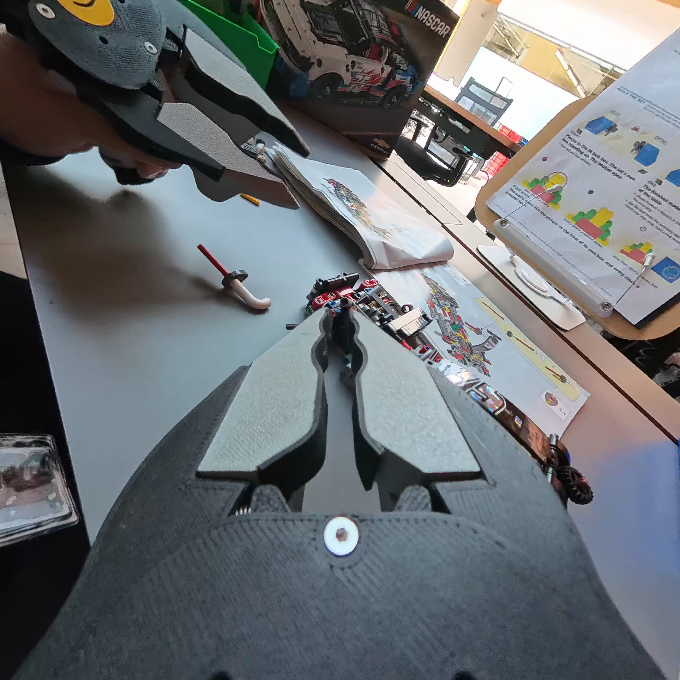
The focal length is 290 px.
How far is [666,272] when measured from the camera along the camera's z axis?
393 mm

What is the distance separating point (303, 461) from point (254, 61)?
58.6cm

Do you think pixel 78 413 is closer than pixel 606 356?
Yes

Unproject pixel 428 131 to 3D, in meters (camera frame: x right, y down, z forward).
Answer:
(0.793, -1.871, 2.561)

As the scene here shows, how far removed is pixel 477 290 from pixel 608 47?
7.375 meters

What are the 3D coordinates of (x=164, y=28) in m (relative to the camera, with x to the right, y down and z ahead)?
(-0.102, -0.181, 0.166)

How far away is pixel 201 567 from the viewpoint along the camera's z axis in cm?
4.6

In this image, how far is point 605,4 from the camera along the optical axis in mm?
4543

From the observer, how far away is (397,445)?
70mm

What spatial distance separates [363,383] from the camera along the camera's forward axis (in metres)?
0.089

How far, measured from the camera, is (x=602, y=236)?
42.1 centimetres

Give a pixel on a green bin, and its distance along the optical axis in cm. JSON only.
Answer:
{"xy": [239, 40], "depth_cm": 40.4}

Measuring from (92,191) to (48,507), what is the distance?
0.773ft

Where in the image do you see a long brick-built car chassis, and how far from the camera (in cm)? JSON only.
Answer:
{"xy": [371, 294], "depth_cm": 24.3}

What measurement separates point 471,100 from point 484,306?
2.798 metres

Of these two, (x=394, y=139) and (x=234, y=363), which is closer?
(x=234, y=363)

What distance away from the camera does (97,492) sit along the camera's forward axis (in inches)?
4.85

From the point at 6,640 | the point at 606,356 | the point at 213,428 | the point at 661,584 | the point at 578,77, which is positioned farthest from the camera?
the point at 578,77

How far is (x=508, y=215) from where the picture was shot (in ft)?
1.486
